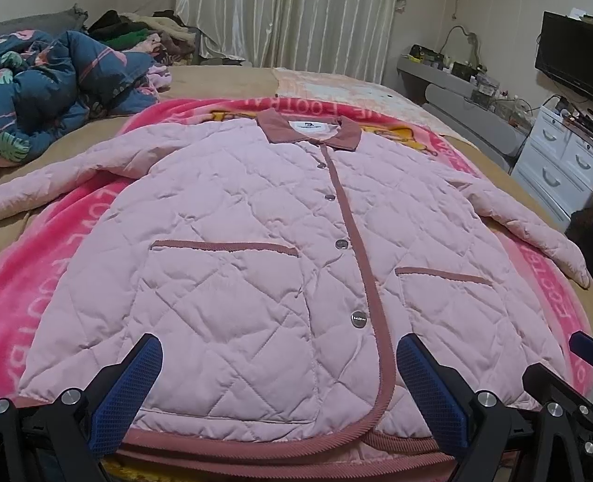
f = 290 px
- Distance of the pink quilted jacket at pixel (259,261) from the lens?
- Approx. 0.256 m
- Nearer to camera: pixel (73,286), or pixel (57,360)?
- Pixel (57,360)
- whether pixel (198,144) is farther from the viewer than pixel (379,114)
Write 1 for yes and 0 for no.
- 0
